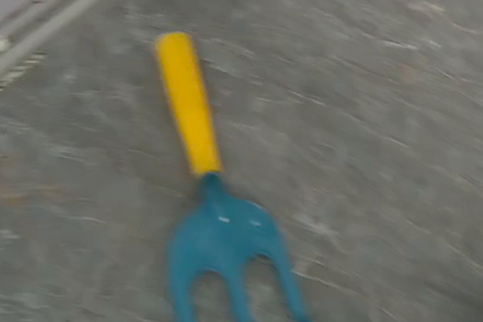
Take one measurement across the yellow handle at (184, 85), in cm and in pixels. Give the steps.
Real size: about 9.8 cm
Endpoints: (171, 33), (206, 172)
Size in pixels = sqrt((206 - 171)^2 + (172 - 33)^2) = 143 px
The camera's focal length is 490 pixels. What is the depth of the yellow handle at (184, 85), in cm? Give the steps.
Depth = focal length * real size / size in pixels = 490 * 9.8 / 143 = 33.6 cm
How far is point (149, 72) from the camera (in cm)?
34.9
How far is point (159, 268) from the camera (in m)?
0.28
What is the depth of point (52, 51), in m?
0.34
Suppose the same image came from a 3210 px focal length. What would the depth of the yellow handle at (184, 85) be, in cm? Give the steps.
Depth = focal length * real size / size in pixels = 3210 * 9.8 / 143 = 220.0 cm
